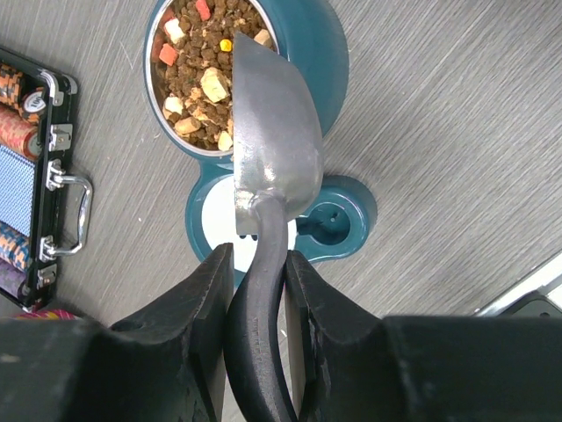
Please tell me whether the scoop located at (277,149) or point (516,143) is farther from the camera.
point (516,143)
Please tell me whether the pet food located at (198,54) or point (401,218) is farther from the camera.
point (401,218)
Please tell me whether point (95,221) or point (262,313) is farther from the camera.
point (95,221)
